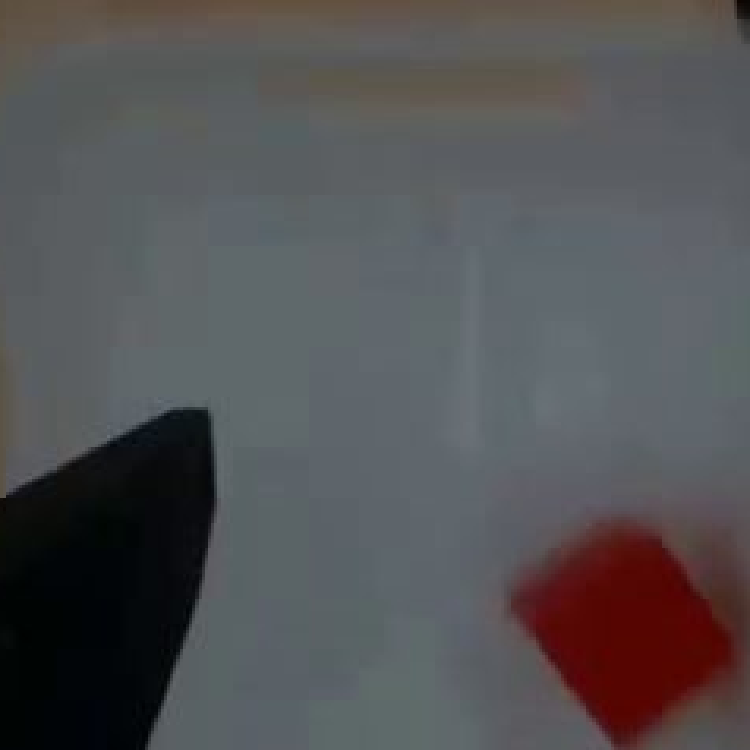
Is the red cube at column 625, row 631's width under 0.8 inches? No
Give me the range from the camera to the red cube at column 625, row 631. Around 8.7 inches
